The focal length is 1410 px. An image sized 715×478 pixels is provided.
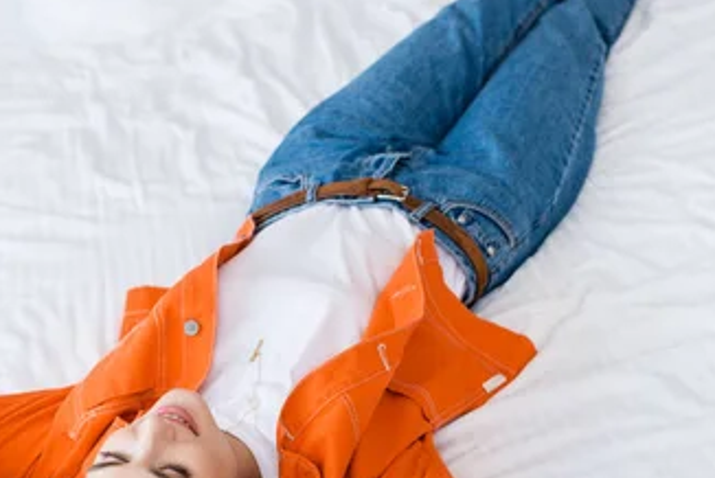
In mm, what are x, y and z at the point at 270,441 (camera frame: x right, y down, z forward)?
(-98, 229, 1588)

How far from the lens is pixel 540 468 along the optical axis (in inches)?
59.1

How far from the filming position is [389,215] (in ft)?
5.89

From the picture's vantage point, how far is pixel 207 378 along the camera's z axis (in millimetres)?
1674

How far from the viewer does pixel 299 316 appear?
5.53ft

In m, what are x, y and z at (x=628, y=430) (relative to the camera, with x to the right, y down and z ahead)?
(0.29, 0.21, 1.52)

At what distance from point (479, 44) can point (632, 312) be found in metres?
0.55

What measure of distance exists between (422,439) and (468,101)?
26.4 inches

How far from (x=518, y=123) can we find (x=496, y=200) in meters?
0.17

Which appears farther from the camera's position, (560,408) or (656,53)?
(656,53)

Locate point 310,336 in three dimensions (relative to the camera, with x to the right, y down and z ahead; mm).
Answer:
(-55, 115, 1655)

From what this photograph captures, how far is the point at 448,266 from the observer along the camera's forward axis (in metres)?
1.74

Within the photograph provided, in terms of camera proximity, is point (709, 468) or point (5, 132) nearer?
point (709, 468)

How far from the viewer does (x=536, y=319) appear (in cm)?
170

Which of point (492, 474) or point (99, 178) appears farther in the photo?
point (99, 178)

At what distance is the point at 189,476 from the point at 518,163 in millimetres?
655

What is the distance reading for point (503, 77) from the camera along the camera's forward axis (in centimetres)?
201

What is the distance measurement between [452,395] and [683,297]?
1.03 feet

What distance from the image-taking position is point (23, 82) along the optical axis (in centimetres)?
223

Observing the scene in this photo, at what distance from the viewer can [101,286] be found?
184 cm

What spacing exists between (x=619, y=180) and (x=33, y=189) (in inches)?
32.3
